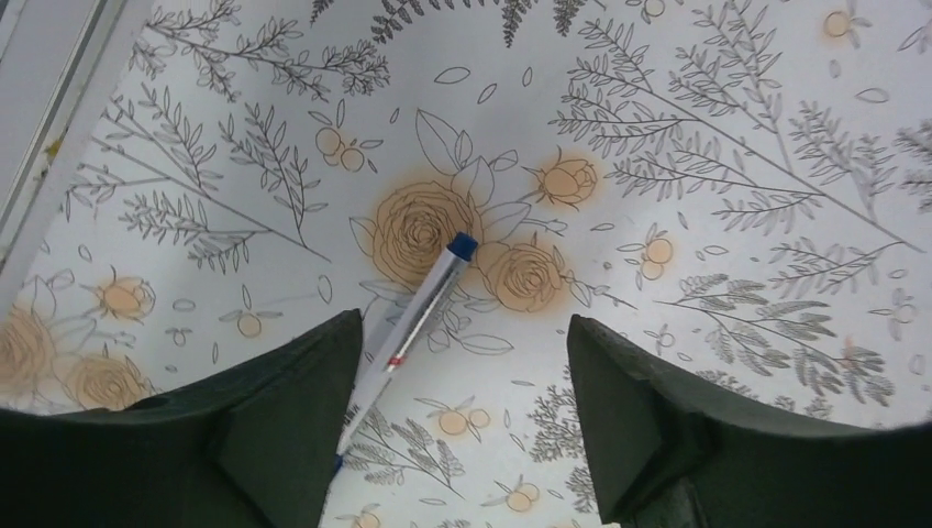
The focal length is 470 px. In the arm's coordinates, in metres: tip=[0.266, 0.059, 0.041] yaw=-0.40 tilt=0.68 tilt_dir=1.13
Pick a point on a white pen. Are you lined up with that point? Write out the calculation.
White pen: pixel (422, 314)
Going straight down, the gripper lands at: (459, 300)
Offset right in the picture ~ -0.014 m
Offset up in the picture ~ -0.003 m
Picture right, in the arm's axes = (cos(yaw), sin(yaw)) = (cos(-0.40), sin(-0.40)) = (0.921, -0.389)
Picture up, in the arm's axes = (-sin(yaw), cos(yaw)) = (0.389, 0.921)
Move = offset right * picture right + offset up * picture up = -0.014 * (0.921, -0.389) + (-0.003) * (0.389, 0.921) = (-0.014, 0.003) m
Goal = tip + move = (0.266, 0.059) + (-0.014, 0.003) = (0.252, 0.062) m
Length of the move = sqrt((-0.014)**2 + 0.003**2) = 0.014 m
Lined up (within 0.02 m)? 0.014 < 0.02, so yes
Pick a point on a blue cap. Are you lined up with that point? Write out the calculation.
Blue cap: pixel (464, 244)
Going straight down, the gripper lands at: (459, 300)
Offset right in the picture ~ 0.002 m
Offset up in the picture ~ 0.024 m
Picture right, in the arm's axes = (cos(yaw), sin(yaw)) = (cos(-0.40), sin(-0.40)) = (0.921, -0.389)
Picture up, in the arm's axes = (-sin(yaw), cos(yaw)) = (0.389, 0.921)
Move = offset right * picture right + offset up * picture up = 0.002 * (0.921, -0.389) + 0.024 * (0.389, 0.921) = (0.011, 0.021) m
Goal = tip + move = (0.266, 0.059) + (0.011, 0.021) = (0.277, 0.080) m
Length of the move = sqrt(0.011**2 + 0.021**2) = 0.024 m
Lined up (within 0.02 m)? 0.024 >= 0.02, so no
